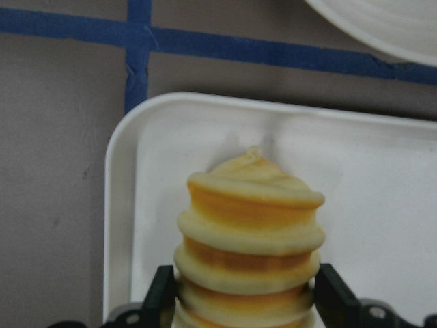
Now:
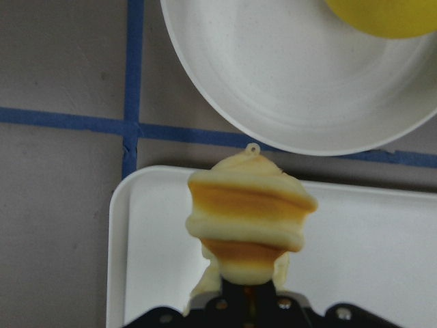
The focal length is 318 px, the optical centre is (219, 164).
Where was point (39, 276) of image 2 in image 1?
[8, 264]
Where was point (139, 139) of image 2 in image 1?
[151, 54]
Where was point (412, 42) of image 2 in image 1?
out of view
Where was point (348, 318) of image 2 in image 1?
on the gripper
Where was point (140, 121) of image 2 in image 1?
[152, 23]
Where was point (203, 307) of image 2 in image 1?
on the gripper
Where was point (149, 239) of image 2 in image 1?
[165, 212]
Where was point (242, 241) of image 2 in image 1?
moved
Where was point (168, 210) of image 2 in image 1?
[194, 167]
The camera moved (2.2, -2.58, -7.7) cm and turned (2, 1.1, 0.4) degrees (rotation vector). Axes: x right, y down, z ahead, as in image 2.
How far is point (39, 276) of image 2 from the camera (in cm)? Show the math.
In image 1: (8, 264)
Lens distortion: small
Without the rotation = (8, 264) rotated by (-2, -1.1, -0.4) degrees = (-3, 279)
Shift in x = -3 - 39 = -42 px
Pixels from centre = -3 - 219 = -222 px
Depth = (focal length · move right - pixels from centre · move ahead) / shift = (318 · 2.2 - (-222) · (-7.7)) / (-42) = (699.6 - 1709.4) / (-42) = -1009.8 / (-42) = 24.0 cm
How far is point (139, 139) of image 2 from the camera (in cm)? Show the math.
In image 1: (151, 54)
Lens distortion: small
Without the rotation = (151, 54) rotated by (-2, -1.1, -0.4) degrees = (145, 66)
Shift in y = 66 - 139 = -73 px
Pixels from centre = 66 - 164 = -98 px
Depth = (focal length · move down - pixels from centre · move ahead) / shift = (318 · (-2.58) - (-98) · (-7.7)) / (-73) = (-820.44 - 754.6) / (-73) = -1575.04 / (-73) = 21.6 cm
